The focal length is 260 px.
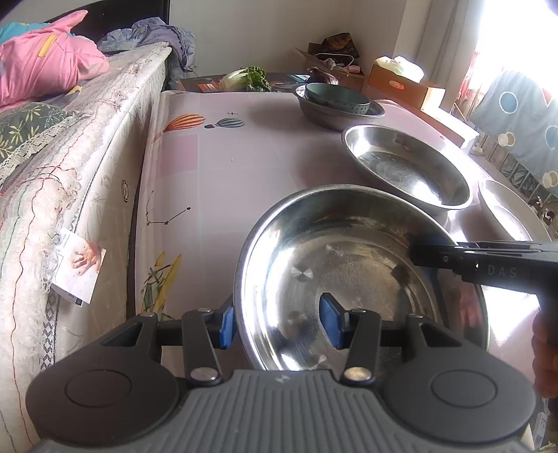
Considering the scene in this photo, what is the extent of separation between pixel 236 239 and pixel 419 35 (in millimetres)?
1835

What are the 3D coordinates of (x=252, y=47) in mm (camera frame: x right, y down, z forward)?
(-203, -1355, 1476)

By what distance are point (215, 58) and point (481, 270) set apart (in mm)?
1935

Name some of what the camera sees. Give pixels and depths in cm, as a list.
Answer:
- table [243,167]: 29.4 cm

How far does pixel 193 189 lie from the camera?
257 millimetres

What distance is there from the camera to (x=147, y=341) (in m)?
0.071

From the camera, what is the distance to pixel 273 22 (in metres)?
1.363

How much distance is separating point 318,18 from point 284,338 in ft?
6.877

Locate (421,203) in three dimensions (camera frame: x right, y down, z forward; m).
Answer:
(0.149, -0.036, 0.245)

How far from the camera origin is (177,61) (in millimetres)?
1159

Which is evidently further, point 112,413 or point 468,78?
point 468,78

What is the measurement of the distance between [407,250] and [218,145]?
0.263 meters

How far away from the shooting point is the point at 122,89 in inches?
15.52

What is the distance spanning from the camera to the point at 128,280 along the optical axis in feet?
1.272

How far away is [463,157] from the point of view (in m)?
0.453

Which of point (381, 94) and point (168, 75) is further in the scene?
point (168, 75)

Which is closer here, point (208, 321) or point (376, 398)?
point (376, 398)

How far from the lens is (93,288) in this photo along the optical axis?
17.6cm
